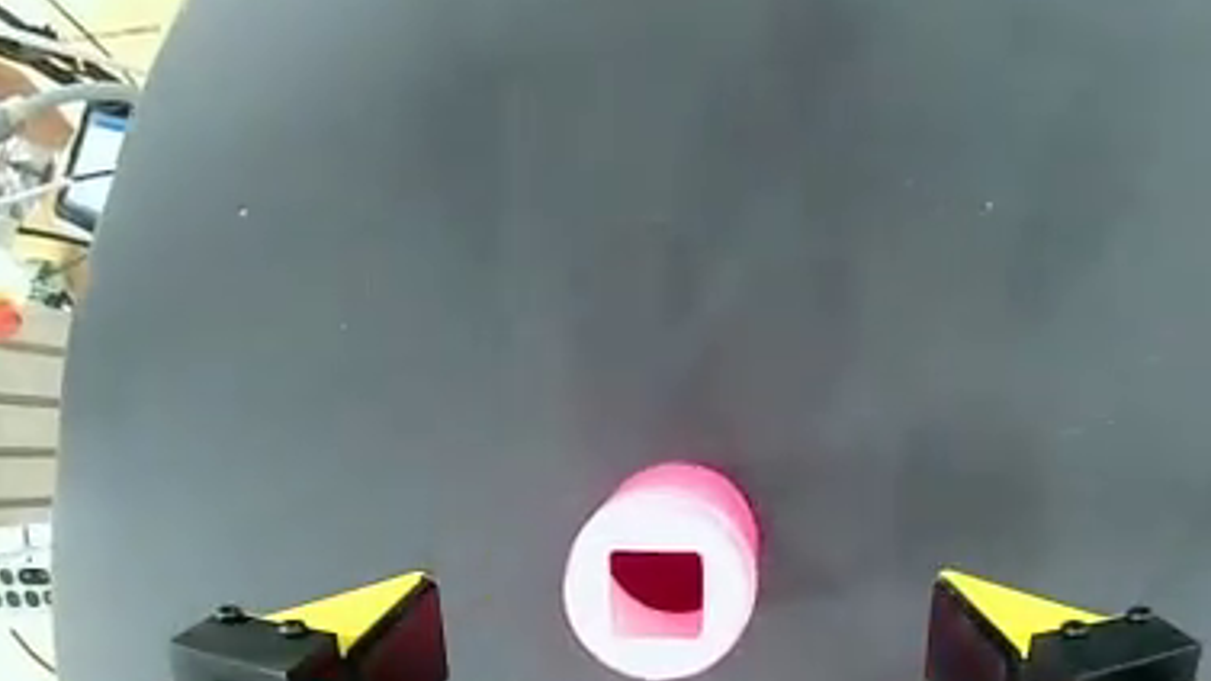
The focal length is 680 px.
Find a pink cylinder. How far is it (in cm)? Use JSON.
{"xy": [660, 579], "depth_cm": 11.4}
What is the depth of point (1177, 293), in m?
0.16
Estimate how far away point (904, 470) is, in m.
0.16
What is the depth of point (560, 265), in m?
0.17
